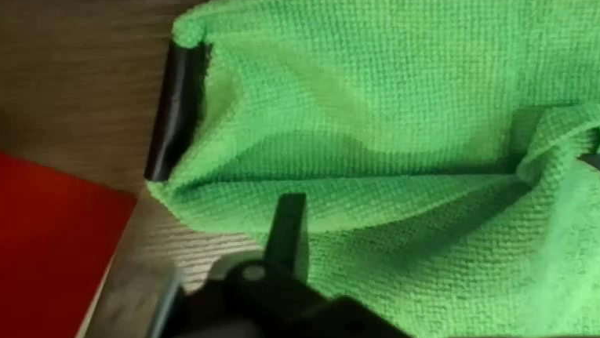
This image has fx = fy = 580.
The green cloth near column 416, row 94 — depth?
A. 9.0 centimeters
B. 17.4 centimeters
B. 17.4 centimeters
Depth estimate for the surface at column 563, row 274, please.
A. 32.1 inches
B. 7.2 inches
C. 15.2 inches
B. 7.2 inches
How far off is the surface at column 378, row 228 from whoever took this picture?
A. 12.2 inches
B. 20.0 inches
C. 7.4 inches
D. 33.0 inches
C. 7.4 inches
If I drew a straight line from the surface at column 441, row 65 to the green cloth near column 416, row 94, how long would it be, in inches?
0.5 inches
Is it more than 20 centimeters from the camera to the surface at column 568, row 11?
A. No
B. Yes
A. No
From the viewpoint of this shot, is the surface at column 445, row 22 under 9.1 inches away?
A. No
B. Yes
B. Yes
